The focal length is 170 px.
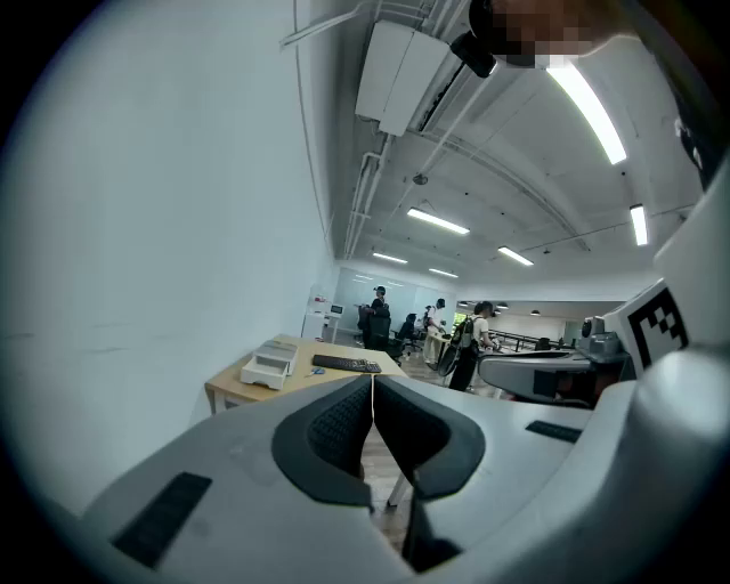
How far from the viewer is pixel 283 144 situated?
659mm

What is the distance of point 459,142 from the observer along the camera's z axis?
1559 mm

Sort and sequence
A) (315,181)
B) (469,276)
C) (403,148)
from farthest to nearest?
(469,276) > (403,148) > (315,181)

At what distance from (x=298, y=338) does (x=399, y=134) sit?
212.5 cm

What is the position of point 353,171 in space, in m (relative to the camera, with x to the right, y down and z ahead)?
(-0.270, -2.175, 2.744)

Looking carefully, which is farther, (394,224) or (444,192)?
(394,224)

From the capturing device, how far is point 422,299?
5121 millimetres

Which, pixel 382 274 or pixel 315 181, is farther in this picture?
pixel 382 274

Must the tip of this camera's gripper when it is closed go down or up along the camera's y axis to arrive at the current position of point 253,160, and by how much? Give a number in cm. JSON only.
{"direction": "up", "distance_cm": 57.2}

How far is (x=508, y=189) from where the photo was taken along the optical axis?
7.314 feet

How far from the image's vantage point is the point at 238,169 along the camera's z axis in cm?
45.1

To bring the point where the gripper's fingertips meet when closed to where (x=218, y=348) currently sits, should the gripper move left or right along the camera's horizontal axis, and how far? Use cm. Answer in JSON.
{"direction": "left", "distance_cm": 62.7}

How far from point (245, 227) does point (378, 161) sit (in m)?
1.905

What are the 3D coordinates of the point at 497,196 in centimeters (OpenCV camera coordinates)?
(239.0, -175.4, 249.6)

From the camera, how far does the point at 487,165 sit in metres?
1.804

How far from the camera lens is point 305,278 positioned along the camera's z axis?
2.067m

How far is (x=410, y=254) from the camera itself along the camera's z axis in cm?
521.8

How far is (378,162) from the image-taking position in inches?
70.68

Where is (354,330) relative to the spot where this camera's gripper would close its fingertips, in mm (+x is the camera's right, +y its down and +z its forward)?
(-407, 1061, 4801)

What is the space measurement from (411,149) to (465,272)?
4264 millimetres

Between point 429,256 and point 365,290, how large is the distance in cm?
228.9

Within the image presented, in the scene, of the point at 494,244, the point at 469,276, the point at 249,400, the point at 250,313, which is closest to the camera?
the point at 249,400

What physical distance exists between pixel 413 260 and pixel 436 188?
2531 mm

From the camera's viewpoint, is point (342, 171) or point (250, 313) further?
point (342, 171)

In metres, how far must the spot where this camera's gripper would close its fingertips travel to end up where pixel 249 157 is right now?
0.810

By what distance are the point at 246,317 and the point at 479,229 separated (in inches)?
189.94

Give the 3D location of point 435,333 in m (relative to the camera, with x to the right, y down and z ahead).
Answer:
(1.579, 0.986, 3.847)
